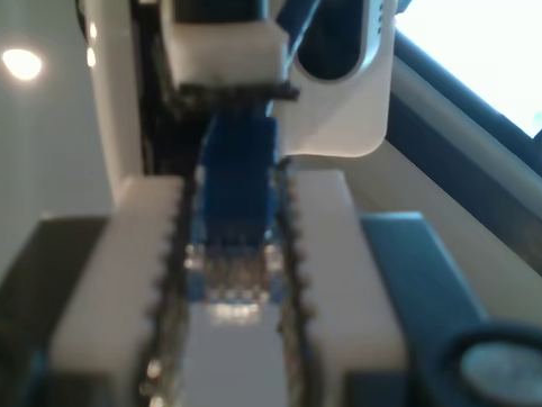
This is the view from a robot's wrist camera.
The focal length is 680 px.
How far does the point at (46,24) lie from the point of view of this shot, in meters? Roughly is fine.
2.55 meters

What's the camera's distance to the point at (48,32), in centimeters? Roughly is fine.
255 centimeters

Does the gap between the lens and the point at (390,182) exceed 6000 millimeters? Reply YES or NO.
NO

